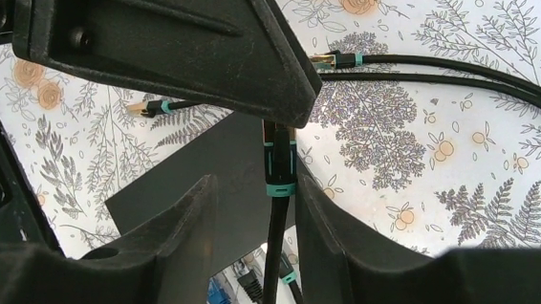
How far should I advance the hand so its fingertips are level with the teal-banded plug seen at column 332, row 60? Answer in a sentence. Measured along the approach axis, the fingertips are short of the teal-banded plug seen at column 332, row 60 by 166mm.
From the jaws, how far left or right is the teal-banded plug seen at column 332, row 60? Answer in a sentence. The side offset from the fingertips to the teal-banded plug seen at column 332, row 60 works out to 61mm right.
